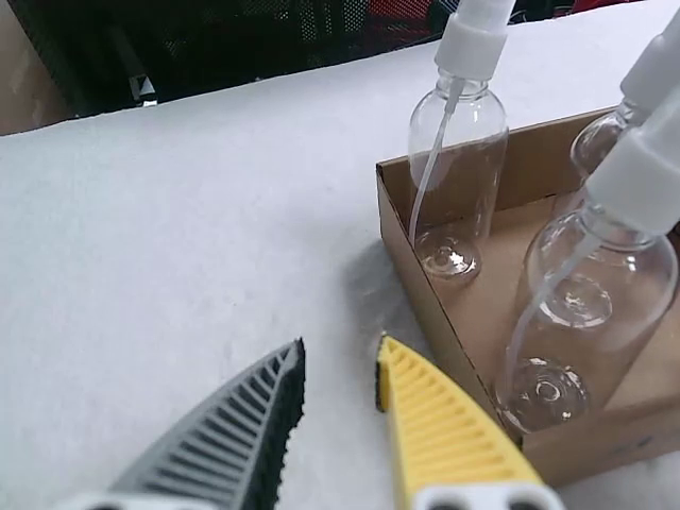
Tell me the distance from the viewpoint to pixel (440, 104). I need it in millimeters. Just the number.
199

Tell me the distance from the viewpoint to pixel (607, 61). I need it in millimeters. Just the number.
391

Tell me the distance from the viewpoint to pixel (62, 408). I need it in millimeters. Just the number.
235

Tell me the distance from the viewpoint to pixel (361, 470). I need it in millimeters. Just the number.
212

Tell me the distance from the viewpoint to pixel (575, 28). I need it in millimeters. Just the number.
424

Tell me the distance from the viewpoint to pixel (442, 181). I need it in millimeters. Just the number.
218

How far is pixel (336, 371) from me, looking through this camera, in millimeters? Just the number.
239

